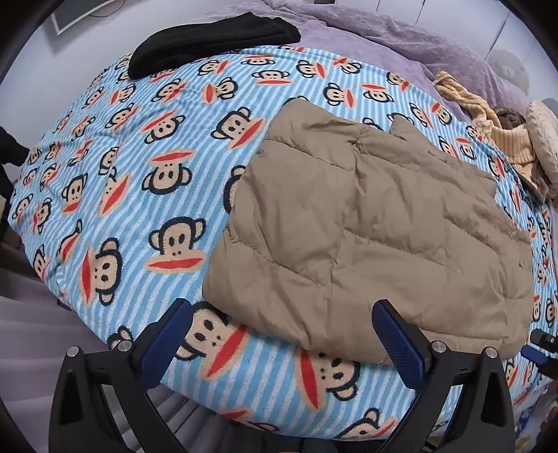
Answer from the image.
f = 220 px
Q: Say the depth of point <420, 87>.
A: About 43.2 cm.
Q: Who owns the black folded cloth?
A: The photo doesn't show who owns it, so I can't tell.
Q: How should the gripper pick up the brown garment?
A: Pinch a fold of the fabric and lift gently.
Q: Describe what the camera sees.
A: A brown garment lies spread out on a blue and white striped sheet printed with cartoon dog faces and red shapes. A folded black cloth sits near the top edge, with purple-grey fabric and a beige knitted item behind. Two dark gripper jaws reach in from the bottom of the view.
